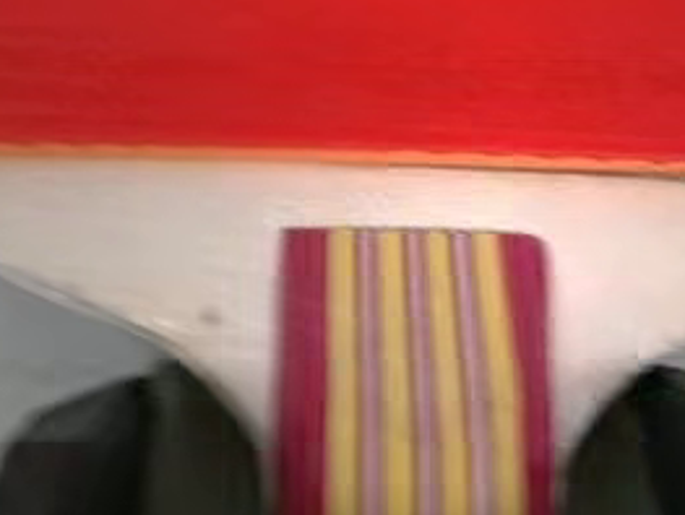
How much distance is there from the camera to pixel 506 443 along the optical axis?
85 millimetres

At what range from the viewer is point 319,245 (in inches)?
3.81

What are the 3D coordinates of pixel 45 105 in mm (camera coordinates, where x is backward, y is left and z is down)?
(-101, 29, -15)

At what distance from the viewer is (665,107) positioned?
0.345 ft

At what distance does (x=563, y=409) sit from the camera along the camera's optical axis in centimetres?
9.1

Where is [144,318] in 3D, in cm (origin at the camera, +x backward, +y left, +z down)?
(-9.6, 1.9, 0.6)

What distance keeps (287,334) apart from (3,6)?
0.145 feet

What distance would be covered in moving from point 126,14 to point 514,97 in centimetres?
4.0

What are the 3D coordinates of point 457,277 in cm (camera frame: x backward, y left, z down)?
(-9.5, -1.0, 0.2)

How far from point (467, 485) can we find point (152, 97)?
1.91 inches

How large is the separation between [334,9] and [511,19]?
18 mm

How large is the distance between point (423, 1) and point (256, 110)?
0.80 inches

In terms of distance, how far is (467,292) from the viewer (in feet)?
0.309

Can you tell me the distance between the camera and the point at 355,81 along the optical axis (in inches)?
4.08

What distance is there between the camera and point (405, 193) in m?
0.101

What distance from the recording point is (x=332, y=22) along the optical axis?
0.344ft

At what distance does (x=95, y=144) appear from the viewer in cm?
10.1

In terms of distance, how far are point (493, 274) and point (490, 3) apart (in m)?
0.029
